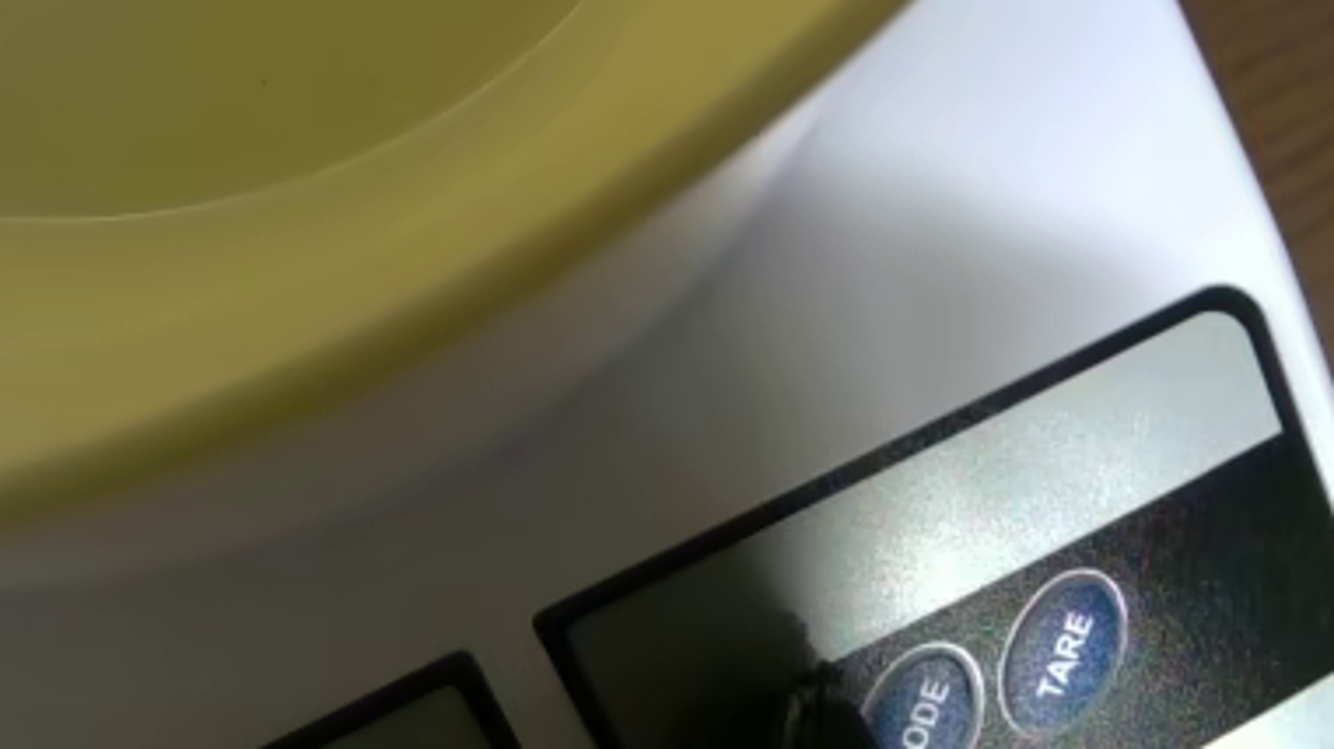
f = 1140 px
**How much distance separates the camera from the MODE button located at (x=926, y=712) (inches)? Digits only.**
3.9

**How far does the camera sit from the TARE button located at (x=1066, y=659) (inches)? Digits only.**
3.9

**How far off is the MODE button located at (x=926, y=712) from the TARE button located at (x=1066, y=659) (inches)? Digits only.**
0.5

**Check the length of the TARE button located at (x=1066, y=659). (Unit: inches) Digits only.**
0.6

